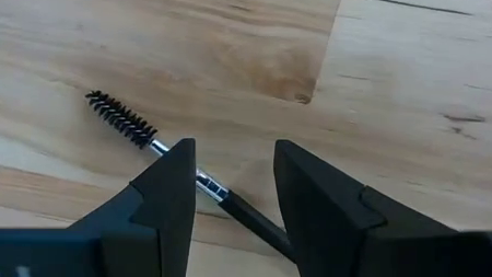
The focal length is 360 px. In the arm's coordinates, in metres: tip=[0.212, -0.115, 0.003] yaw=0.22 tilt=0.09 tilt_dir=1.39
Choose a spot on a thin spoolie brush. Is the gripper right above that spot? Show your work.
Thin spoolie brush: at (120, 118)
Spot straight below the gripper: (237, 147)
Gap right in the picture ≈ -0.038 m
Gap up in the picture ≈ 0.010 m
Picture right, in the arm's axes = (cos(yaw), sin(yaw)) = (cos(0.22), sin(0.22)) = (0.976, 0.218)
Picture up, in the arm's axes = (-sin(yaw), cos(yaw)) = (-0.218, 0.976)
Move = gap right × picture right + gap up × picture up = -0.038 × (0.976, 0.218) + 0.010 × (-0.218, 0.976) = (-0.039, 0.001) m
Target = tip + move = (0.212, -0.115) + (-0.039, 0.001) = (0.173, -0.114) m
Length of the move = √((-0.039)² + 0.001²) = 0.039 m
Lined up (within 0.02 m)? 0.039 ≥ 0.02, so no
